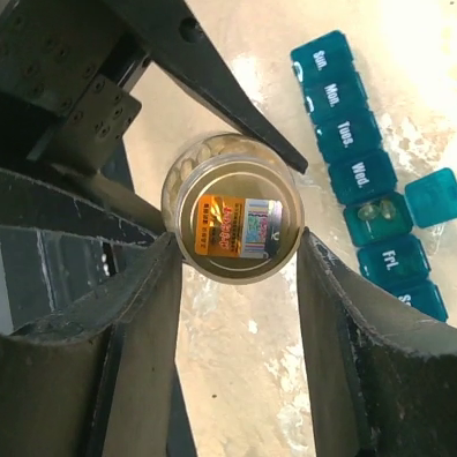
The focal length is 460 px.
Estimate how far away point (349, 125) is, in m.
0.296
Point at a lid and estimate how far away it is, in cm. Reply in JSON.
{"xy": [434, 196], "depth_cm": 25.8}
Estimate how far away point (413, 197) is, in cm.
27.4
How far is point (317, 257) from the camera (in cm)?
11.8
